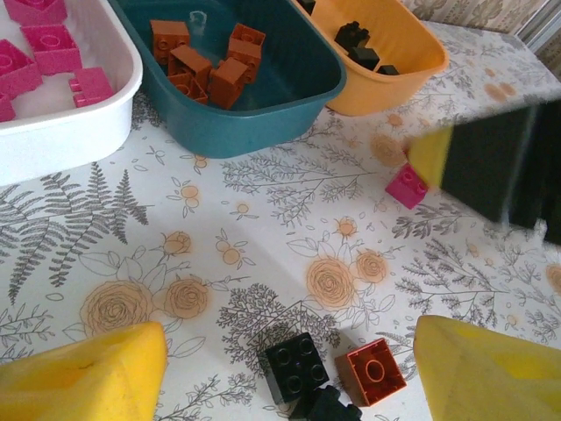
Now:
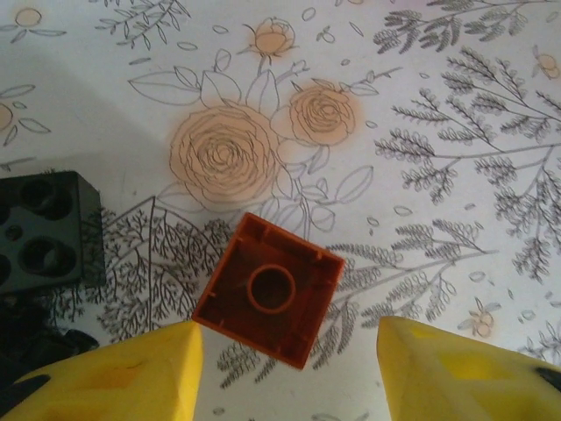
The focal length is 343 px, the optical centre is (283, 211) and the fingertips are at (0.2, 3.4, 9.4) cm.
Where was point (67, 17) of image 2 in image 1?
[259, 209]
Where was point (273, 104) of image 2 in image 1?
[349, 260]
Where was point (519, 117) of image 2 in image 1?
[460, 276]
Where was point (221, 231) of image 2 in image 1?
[331, 320]
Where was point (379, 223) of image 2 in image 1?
[398, 323]
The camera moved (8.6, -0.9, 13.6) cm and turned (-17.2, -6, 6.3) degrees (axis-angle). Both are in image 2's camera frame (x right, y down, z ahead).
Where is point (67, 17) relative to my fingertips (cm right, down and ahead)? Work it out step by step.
In image 1: (259, 209)
Lens distortion: small
Without the rotation = (259, 209) rotated by (17.2, 6, -6.3) degrees = (289, 104)
Disparity in x = 289 - 67 = 222 px
Pixels from centre = 289 - 283 = 6 px
Depth = (focal length * move right - pixels from centre * move ahead) / disparity = (343 * 8.6 - 6 * 13.6) / 222 = (2949.8 - 81.6) / 222 = 2868.2 / 222 = 12.9 cm
Right of the camera = (x - centre x) * depth / focal length = (67 - 283) * 12.9 / 343 = -8.1 cm
Down from the camera = (y - centre y) * depth / focal length = (17 - 211) * 12.9 / 343 = -7.3 cm
From the fingertips = (right, down, depth) - fingertips = (-8.1, -7.3, 12.9) - (0.2, 3.4, 9.4) = (-8.3, -10.7, 3.5) cm
Is that point where the fingertips would close? no
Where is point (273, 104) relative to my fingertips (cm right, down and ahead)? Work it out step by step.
In image 1: (349, 260)
Lens distortion: small
Without the rotation = (349, 260) rotated by (17.2, 6, -6.3) degrees = (387, 146)
Disparity in x = 387 - 273 = 114 px
Pixels from centre = 387 - 283 = 104 px
Depth = (focal length * move right - pixels from centre * move ahead) / disparity = (343 * 8.6 - 104 * 13.6) / 114 = (2949.8 - 1414.4) / 114 = 1535.4 / 114 = 13.5 cm
Right of the camera = (x - centre x) * depth / focal length = (273 - 283) * 13.5 / 343 = -0.4 cm
Down from the camera = (y - centre y) * depth / focal length = (104 - 211) * 13.5 / 343 = -4.2 cm
From the fingertips = (right, down, depth) - fingertips = (-0.4, -4.2, 13.5) - (0.2, 3.4, 9.4) = (-0.6, -7.6, 4.1) cm
Is that point where the fingertips would close? no
